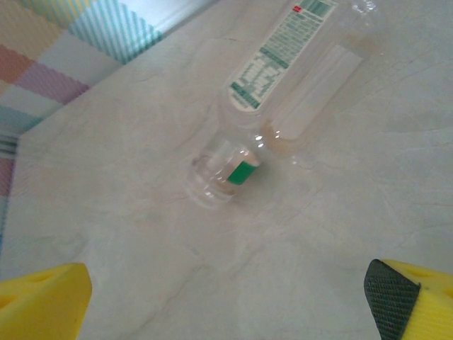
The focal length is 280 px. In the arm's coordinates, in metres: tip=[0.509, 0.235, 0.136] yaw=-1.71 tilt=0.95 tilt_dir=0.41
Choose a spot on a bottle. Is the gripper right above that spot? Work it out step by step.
Bottle: at (315, 46)
Going straight down, the gripper lands at: (329, 266)
Error right in the picture ≈ 0.025 m (measured parallel to the ground, though from here the point appears left of the landing spot)
Error up in the picture ≈ 0.115 m
Picture right, in the arm's axes = (cos(yaw), sin(yaw)) = (cos(-1.71), sin(-1.71)) = (-0.139, -0.990)
Picture up, in the arm's axes = (-sin(yaw), cos(yaw)) = (0.990, -0.139)
Move = error right * picture right + error up * picture up = 0.025 * (-0.139, -0.990) + 0.115 * (0.990, -0.139) = (0.110, -0.041) m
Goal = tip + move = (0.509, 0.235) + (0.110, -0.041) = (0.619, 0.194) m
Length of the move = sqrt(0.110^2 + (-0.041)^2) = 0.117 m
Lined up (within 0.02 m)? 0.117 >= 0.02, so no
